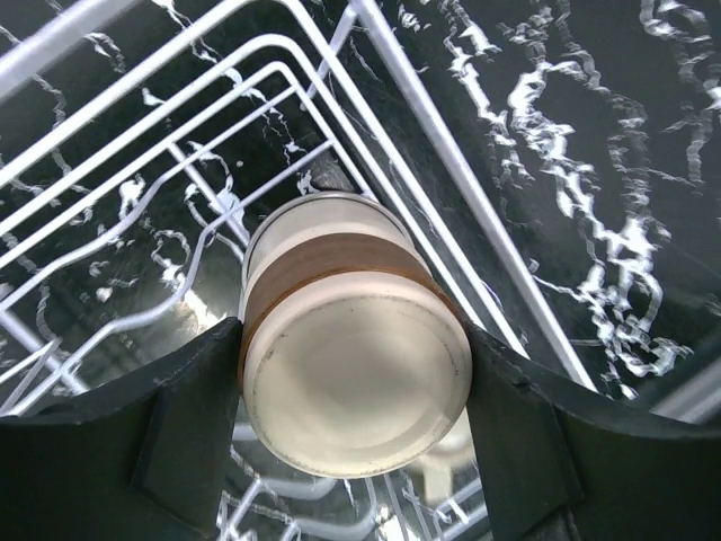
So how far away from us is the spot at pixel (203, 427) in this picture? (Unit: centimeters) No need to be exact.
Maybe 10 cm.
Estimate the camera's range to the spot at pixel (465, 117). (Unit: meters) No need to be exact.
The depth is 0.24 m.
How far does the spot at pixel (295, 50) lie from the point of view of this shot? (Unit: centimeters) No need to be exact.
Around 22 cm.
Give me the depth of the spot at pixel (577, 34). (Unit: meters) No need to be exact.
About 0.24 m.
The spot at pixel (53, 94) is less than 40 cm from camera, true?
Yes.
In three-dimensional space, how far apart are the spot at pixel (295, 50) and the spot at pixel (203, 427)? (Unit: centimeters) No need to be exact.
Just about 19 cm.
